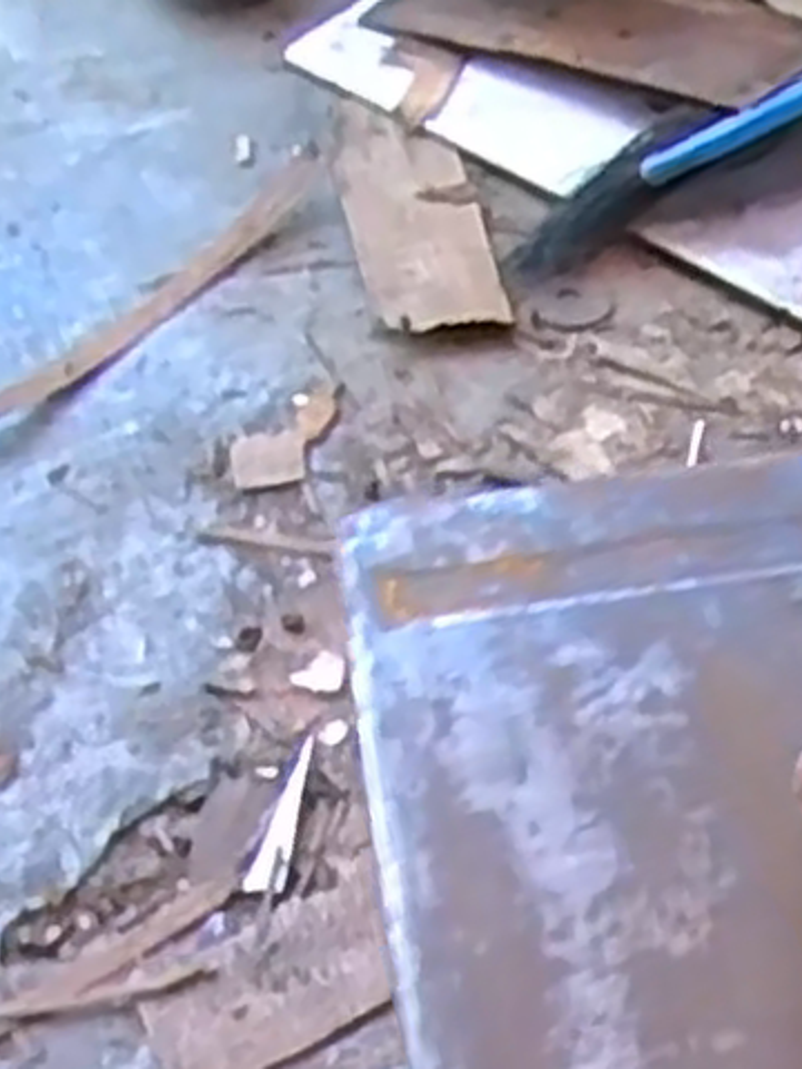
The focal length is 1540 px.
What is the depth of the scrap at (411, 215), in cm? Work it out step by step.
Endpoints: (347, 98), (420, 334)
True size ≈ 16.4 cm
Size in the image = √((420 - 347)² + (334 - 98)²) = 247 px
Depth = focal length · true size / size in the image = 1540 · 16.4 / 247 = 102.3 cm
